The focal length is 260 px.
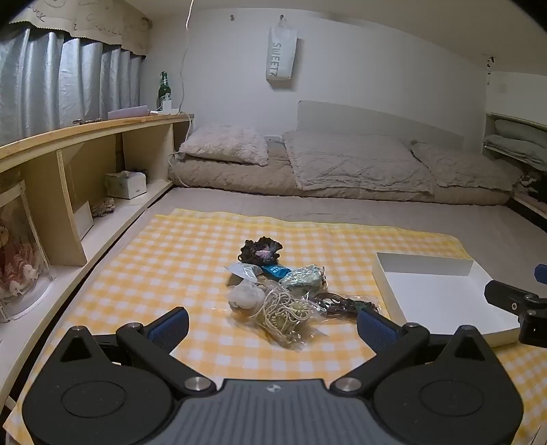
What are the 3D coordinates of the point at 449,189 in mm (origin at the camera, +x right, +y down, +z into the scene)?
(902, -310, 1058)

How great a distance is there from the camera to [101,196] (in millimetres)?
806

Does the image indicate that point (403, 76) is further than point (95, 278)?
Yes

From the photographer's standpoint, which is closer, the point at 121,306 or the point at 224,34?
the point at 121,306

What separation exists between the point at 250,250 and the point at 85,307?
0.357 metres

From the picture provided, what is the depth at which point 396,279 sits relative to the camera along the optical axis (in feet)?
1.753

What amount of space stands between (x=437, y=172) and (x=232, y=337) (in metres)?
1.288

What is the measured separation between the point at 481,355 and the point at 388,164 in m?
1.193

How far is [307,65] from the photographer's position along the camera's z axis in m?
1.084

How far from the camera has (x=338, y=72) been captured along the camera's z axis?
1.104 metres

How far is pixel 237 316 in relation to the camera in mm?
413

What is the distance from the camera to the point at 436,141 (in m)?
1.286

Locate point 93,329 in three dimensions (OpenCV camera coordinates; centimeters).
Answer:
(-29.0, 12.7, 32.1)

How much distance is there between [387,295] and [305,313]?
186mm

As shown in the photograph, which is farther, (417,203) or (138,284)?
(417,203)

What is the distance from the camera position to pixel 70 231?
1.270 feet

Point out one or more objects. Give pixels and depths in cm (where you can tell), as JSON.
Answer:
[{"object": "bagged cream cord", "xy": [284, 317]}, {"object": "teal pouch", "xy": [303, 279], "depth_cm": 46.9}, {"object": "green bottle", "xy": [164, 89], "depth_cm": 104.3}, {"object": "empty white box", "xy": [444, 301], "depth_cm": 46.2}, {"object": "bagged dark strap", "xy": [345, 303], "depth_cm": 44.3}, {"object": "paper bag", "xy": [281, 51], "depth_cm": 96.6}]

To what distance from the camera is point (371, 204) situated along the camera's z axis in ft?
3.263
